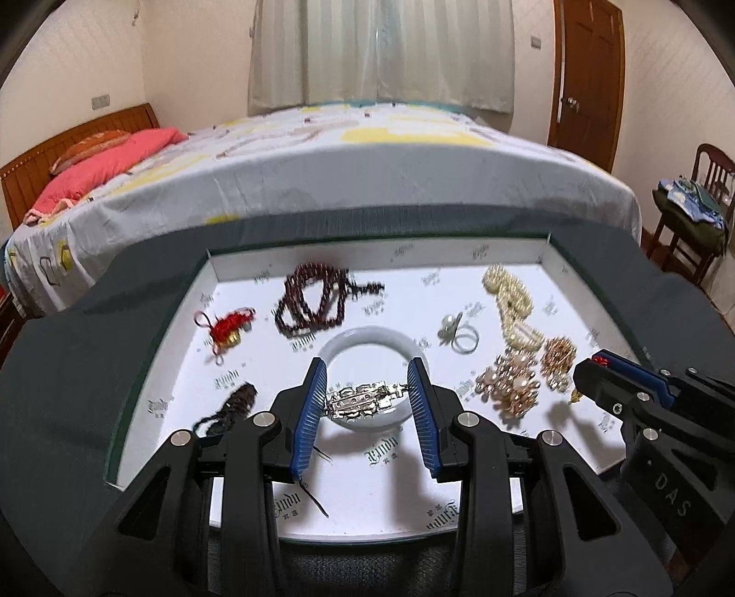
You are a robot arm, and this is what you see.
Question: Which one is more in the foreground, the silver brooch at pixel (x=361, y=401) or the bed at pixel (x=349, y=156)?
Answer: The silver brooch

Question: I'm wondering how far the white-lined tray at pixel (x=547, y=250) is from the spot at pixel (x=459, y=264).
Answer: Around 3.8 inches

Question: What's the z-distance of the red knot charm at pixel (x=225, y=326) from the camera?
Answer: Around 7.1 inches

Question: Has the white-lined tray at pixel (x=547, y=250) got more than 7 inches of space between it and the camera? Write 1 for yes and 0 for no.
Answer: 1

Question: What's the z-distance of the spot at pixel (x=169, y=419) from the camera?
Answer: Around 5.4 inches

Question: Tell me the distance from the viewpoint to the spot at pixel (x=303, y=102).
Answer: Around 54.8 inches

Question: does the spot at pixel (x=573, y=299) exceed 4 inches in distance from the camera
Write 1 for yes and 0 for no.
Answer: 1

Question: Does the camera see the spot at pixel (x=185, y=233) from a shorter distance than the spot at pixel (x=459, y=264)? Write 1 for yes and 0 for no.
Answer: 0

